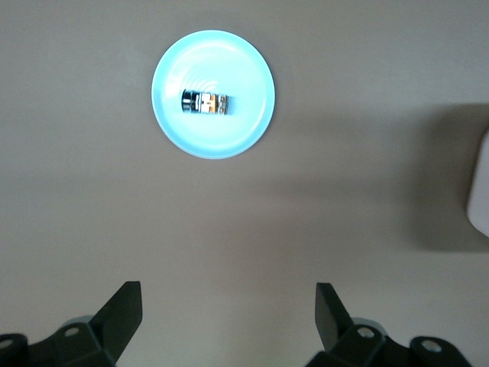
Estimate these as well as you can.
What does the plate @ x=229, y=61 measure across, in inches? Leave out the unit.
7.2
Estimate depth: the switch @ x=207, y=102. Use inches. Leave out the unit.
16.8
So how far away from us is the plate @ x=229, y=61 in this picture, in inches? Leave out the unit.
17.4
